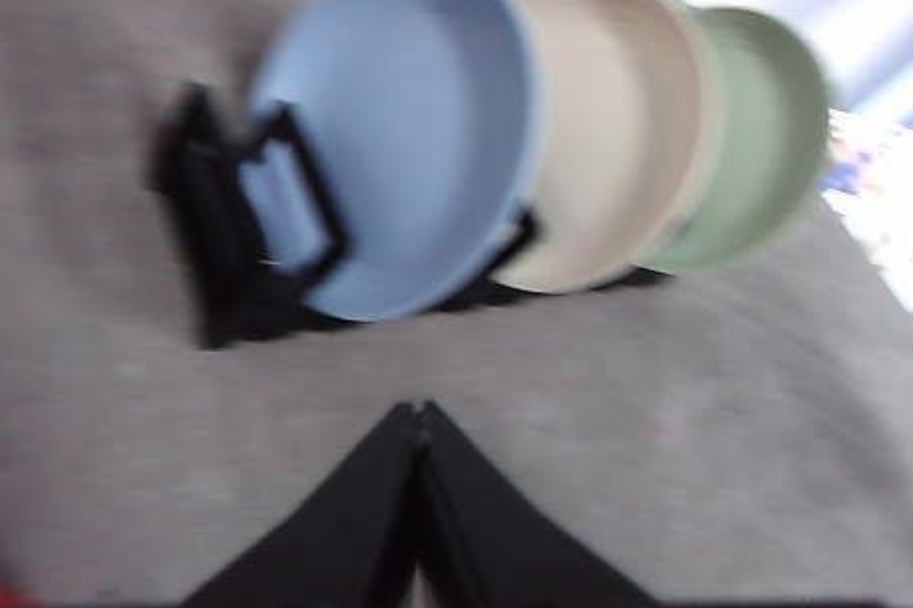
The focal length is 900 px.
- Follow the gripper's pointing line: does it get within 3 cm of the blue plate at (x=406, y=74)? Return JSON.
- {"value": true}
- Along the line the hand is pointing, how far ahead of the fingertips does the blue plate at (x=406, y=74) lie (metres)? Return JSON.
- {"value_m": 0.399}
